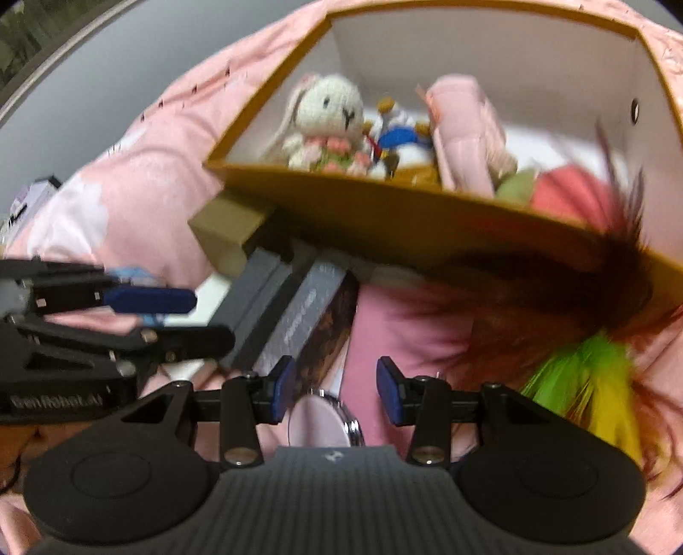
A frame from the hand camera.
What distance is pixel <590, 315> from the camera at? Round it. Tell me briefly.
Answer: About 10 centimetres from the camera.
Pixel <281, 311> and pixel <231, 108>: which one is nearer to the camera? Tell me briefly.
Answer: It's pixel <281, 311>.
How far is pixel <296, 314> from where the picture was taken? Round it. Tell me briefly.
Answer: 20 centimetres from the camera.
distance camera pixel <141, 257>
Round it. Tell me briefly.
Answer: Approximately 24 centimetres.
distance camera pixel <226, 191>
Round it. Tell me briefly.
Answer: 23 centimetres, roughly.
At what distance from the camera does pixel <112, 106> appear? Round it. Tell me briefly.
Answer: Somewhere near 91 centimetres.
